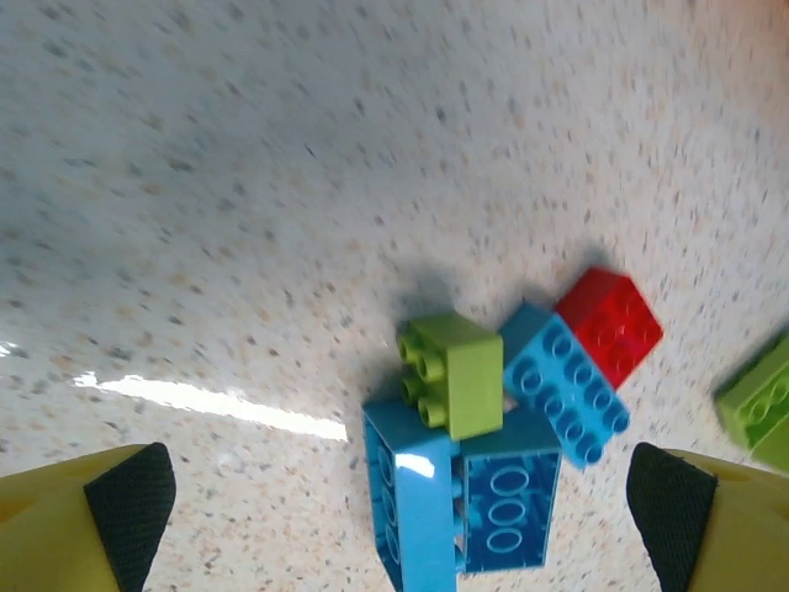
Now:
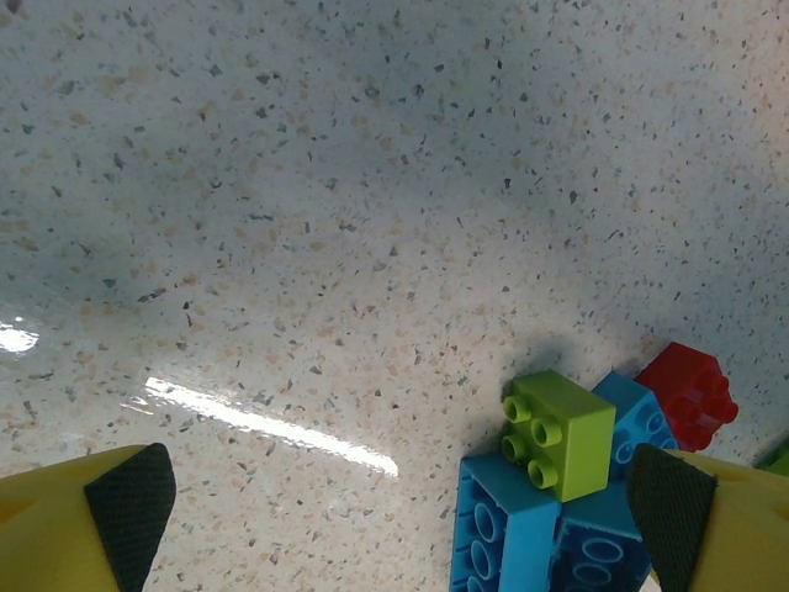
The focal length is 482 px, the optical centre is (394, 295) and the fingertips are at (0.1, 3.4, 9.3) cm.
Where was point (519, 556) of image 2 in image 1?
[413, 499]
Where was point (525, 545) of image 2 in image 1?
[418, 487]
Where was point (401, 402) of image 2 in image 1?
[280, 349]
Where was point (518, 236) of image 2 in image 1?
[383, 163]
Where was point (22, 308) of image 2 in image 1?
out of view
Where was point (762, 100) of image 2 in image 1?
out of view
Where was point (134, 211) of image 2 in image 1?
out of view
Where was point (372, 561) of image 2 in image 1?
[281, 517]
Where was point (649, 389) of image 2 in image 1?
[558, 314]
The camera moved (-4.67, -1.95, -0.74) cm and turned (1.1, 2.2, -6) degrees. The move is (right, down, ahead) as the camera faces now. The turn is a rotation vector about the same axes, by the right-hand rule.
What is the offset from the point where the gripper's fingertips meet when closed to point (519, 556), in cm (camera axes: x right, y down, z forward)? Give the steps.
Same point in image 1: (413, 499)
Lens distortion: small
With the camera's turn undone = (413, 499) rotated by (-1.1, -2.2, 6) degrees = (373, 510)
Parallax in x = 373 - 519 = -146 px
Pixels from centre = 373 - 394 = -21 px
Depth = (focal length * move right - pixels from centre * move ahead) / parallax = (482 * (-4.67) - (-21) * (-0.74)) / (-146) = (-2250.94 - 15.54) / (-146) = -2266.48 / (-146) = 15.5 cm
Right of the camera = (x - centre x) * depth / focal length = (519 - 394) * 15.5 / 482 = 4.0 cm
Down from the camera = (y - centre y) * depth / focal length = (556 - 295) * 15.5 / 482 = 8.4 cm
Offset = (right, down, depth) - fingertips = (4.0, 8.4, 15.5) - (0.1, 3.4, 9.3) = (3.9, 5.0, 6.2) cm
Between the fingers? no
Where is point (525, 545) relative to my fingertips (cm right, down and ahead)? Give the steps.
Same point in image 1: (418, 487)
Lens distortion: small
With the camera's turn undone = (418, 487) rotated by (-1.1, -2.2, 6) degrees = (379, 498)
Parallax in x = 379 - 525 = -146 px
Pixels from centre = 379 - 394 = -15 px
Depth = (focal length * move right - pixels from centre * move ahead) / parallax = (482 * (-4.67) - (-15) * (-0.74)) / (-146) = (-2250.94 - 11.1) / (-146) = -2262.04 / (-146) = 15.5 cm
Right of the camera = (x - centre x) * depth / focal length = (525 - 394) * 15.5 / 482 = 4.2 cm
Down from the camera = (y - centre y) * depth / focal length = (545 - 295) * 15.5 / 482 = 8.0 cm
Offset = (right, down, depth) - fingertips = (4.2, 8.0, 15.5) - (0.1, 3.4, 9.3) = (4.1, 4.6, 6.2) cm
Between the fingers? no
